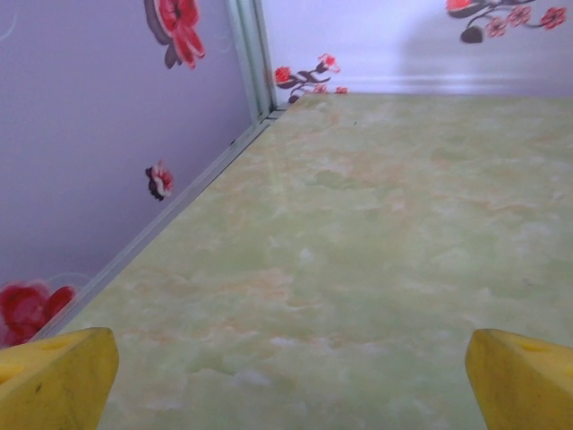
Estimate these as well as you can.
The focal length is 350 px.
Question: Can you tell how far the spot at (552, 266) is from the camera? I need it in cm. Number only.
Answer: 21.4

Question: Given the spot at (467, 141) and the spot at (227, 408), return the one farther from the camera.
Answer: spot at (467, 141)

Question: depth of the spot at (390, 167)
I need it in cm. Number only.
Answer: 32.9

Question: I'd like the distance from the camera to the spot at (511, 156). I need it in cm. Number only.
Answer: 31.4

Question: Could you tell me how far apart the spot at (217, 85) and the spot at (467, 141) really are? I need it in cm. Number only.
Answer: 30.9

Question: Let me know the depth of the spot at (217, 85). I need it in cm. Number only.
Answer: 46.0

Question: Checking: how far is the spot at (511, 156) from the spot at (227, 408)? I need it in cm. Number only.
Answer: 30.9

Question: How far are the spot at (390, 167) and the spot at (145, 291) from each other? I need it in cm. Number only.
Answer: 23.5

